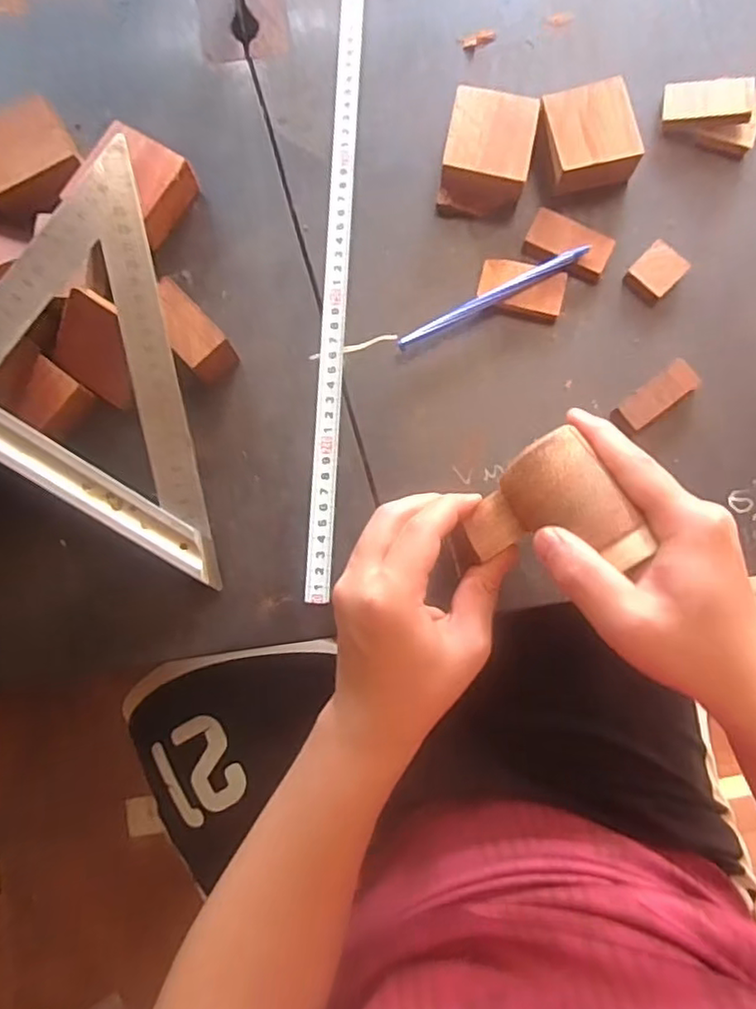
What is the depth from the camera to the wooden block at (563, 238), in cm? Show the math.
Opposite edges: (528, 228), (607, 264)
Actual size across the view ~ 5.7 cm
Size in the image = sqrt((607 - 528)**2 + (264 - 228)**2) = 87 px
Focal length ~ 640 px
Distance from the camera = focal length * actual size / size in the image = 640 * 5.7 / 87 = 41.9 cm
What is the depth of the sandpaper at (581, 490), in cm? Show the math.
Opposite edges: (527, 446), (605, 553)
Actual size across the view ~ 6.4 cm
Size in the image = sqrt((605 - 527)**2 + (553 - 446)**2) = 132 px
Distance from the camera = focal length * actual size / size in the image = 640 * 6.4 / 132 = 31.0 cm
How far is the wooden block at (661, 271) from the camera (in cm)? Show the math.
Opposite edges: (676, 251), (637, 293)
Actual size across the view ~ 3.8 cm
Size in the image = sqrt((676 - 637)**2 + (293 - 251)**2) = 57 px
Distance from the camera = focal length * actual size / size in the image = 640 * 3.8 / 57 = 42.7 cm
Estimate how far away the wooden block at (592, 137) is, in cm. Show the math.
Opposite edges: (575, 87), (603, 191)
Actual size across the view ~ 7.1 cm
Size in the image = sqrt((603 - 575)**2 + (191 - 87)**2) = 108 px
Distance from the camera = focal length * actual size / size in the image = 640 * 7.1 / 108 = 42.1 cm
